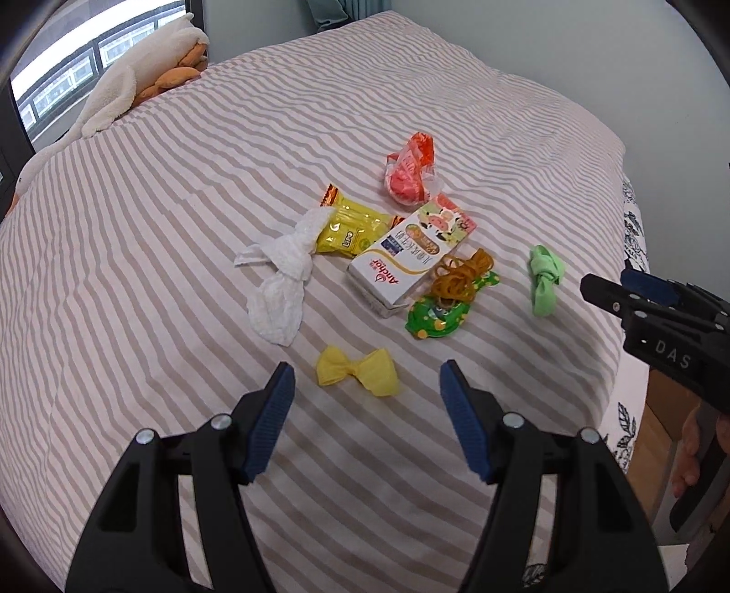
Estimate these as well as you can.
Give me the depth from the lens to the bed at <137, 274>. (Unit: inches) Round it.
9 in or so.
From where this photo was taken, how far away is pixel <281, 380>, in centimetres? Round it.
Roughly 10 cm from the viewpoint.
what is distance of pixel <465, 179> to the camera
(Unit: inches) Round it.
Depth: 14 in.
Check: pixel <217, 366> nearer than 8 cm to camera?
No
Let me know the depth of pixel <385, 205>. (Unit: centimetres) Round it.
It's about 30 cm away.
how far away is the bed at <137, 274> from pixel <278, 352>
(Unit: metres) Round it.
Somewhere around 0.19 m.
